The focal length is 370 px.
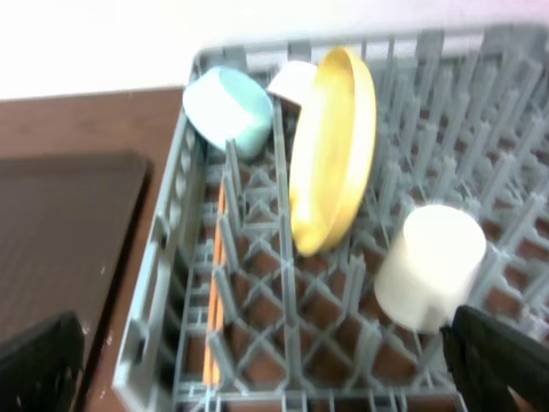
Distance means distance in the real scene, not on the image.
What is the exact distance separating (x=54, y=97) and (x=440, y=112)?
0.65 m

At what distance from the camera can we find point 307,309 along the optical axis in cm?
35.0

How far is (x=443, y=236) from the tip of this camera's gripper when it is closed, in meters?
0.22

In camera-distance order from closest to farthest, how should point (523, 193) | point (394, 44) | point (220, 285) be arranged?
point (220, 285), point (523, 193), point (394, 44)

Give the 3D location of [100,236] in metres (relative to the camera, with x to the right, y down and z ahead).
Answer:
(-0.205, 0.036, 0.427)

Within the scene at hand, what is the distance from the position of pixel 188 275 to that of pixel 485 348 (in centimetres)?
32.1

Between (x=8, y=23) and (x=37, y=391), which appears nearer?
(x=37, y=391)

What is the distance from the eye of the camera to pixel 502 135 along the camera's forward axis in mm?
495

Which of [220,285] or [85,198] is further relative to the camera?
[85,198]

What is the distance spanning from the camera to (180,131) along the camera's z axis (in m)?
0.40

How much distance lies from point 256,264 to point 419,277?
16.7cm

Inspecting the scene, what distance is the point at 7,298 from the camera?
378 millimetres

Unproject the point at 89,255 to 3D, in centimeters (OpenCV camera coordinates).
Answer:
(-20.9, 5.6, 41.0)

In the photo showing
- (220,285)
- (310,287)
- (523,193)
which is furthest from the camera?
(523,193)

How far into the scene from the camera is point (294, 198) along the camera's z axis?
418 mm

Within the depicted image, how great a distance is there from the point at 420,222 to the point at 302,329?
0.14 meters

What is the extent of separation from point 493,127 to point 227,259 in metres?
0.37

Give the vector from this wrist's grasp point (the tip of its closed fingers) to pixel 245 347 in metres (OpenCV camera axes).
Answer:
(-0.022, 0.092, 0.235)

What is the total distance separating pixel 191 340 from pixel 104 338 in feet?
0.28

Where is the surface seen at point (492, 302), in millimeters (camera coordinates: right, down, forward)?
(198, 88, 346)

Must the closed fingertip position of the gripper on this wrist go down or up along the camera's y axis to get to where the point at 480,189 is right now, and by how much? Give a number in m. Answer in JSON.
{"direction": "up", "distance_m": 0.053}

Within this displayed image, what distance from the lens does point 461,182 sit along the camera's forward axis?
0.44m

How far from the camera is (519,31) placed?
524 mm

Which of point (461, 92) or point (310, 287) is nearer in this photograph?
point (310, 287)

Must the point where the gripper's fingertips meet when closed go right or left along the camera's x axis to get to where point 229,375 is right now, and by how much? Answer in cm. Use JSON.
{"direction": "left", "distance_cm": 3.2}

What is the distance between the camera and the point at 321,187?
395mm

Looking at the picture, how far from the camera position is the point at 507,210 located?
410 mm
